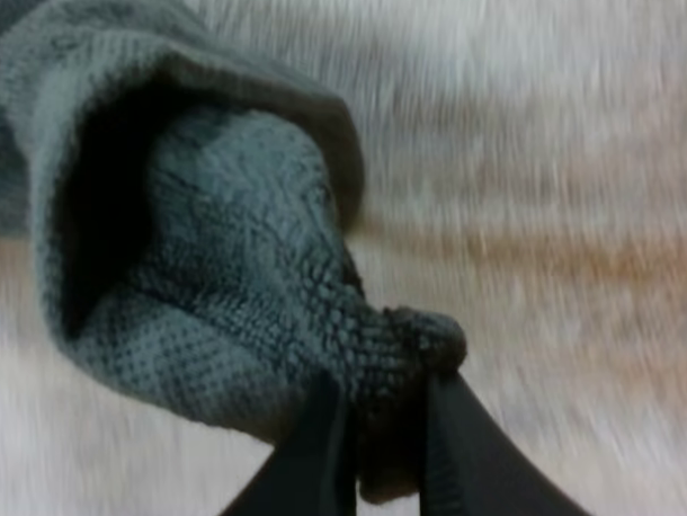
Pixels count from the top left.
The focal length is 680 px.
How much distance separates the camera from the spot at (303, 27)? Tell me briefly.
The spot at (303, 27) sits 25.2 cm from the camera.
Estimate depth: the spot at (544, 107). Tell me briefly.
In this image, the depth of the spot at (544, 107) is roughly 22.3 cm.
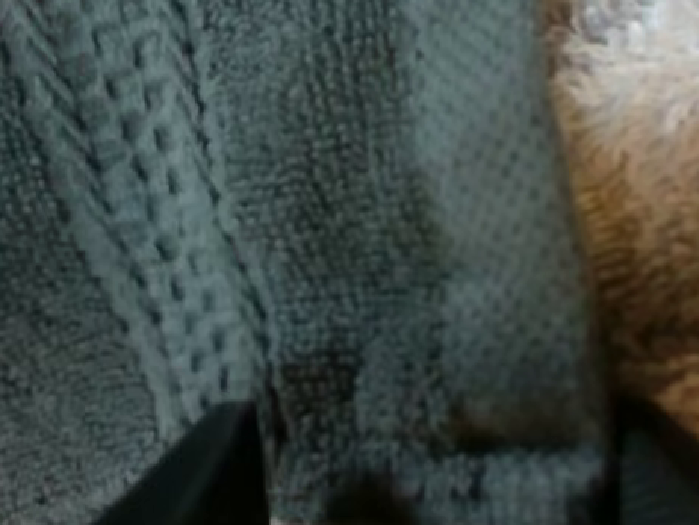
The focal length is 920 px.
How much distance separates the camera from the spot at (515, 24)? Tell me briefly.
The spot at (515, 24) sits 10.2 cm from the camera.
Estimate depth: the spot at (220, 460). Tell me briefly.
In this image, the depth of the spot at (220, 460) is roughly 9.6 cm.
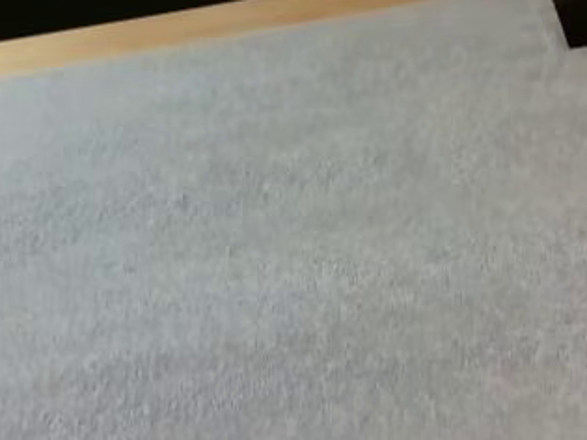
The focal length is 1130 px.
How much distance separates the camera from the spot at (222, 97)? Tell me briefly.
The spot at (222, 97) sits 72.6 cm from the camera.
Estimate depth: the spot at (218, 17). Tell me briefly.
In this image, the depth of the spot at (218, 17) is roughly 79.6 cm.
